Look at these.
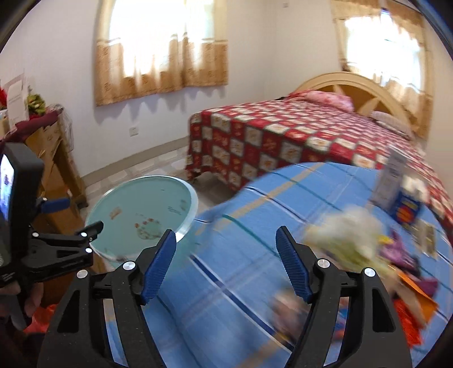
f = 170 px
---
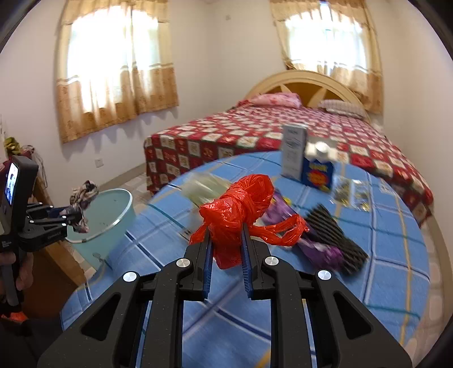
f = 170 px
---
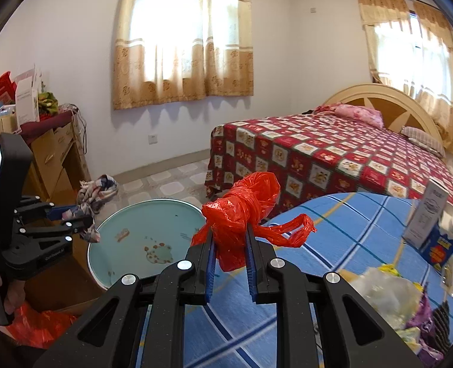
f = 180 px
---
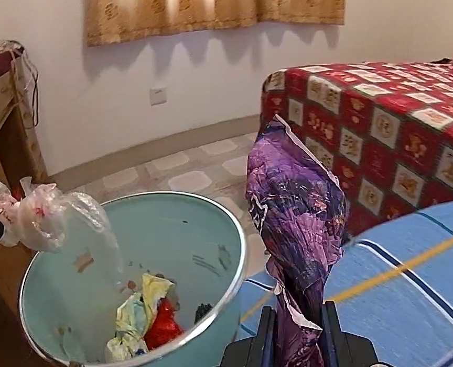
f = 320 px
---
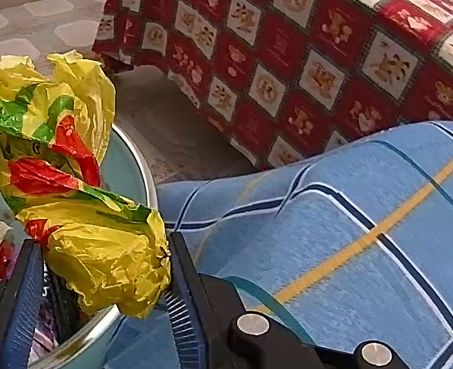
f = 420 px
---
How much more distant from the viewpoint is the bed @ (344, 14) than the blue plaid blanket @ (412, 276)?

0.396 m

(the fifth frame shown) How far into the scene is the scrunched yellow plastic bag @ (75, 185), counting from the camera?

0.117 m

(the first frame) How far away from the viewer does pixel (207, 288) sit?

0.160 m

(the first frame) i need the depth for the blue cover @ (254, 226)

0.231 m

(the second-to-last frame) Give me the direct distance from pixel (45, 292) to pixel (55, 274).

0.028 m

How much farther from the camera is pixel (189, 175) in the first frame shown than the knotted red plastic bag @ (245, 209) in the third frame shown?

1.217 m

